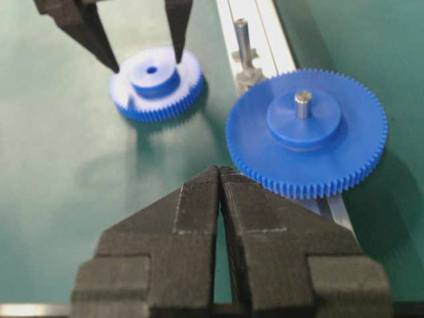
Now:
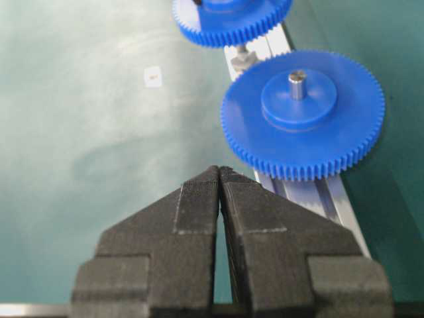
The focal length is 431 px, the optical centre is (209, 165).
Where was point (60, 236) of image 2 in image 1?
[61, 243]
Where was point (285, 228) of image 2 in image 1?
on the gripper
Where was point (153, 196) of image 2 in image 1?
hidden
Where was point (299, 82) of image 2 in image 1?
[304, 102]
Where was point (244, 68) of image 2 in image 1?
[249, 84]
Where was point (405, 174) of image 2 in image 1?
[404, 196]
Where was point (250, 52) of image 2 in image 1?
[256, 69]
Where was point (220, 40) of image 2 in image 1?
moved
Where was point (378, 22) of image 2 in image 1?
[382, 45]
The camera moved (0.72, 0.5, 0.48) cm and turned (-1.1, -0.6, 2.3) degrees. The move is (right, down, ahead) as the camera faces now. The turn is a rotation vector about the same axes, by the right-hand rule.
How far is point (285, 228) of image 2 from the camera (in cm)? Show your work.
Match in image 1: it moves with the camera, so can't triangulate
Estimated depth ~ 9.5 cm
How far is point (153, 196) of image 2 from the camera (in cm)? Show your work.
Match in image 1: hidden, so can't triangulate
Estimated depth ~ 40.5 cm
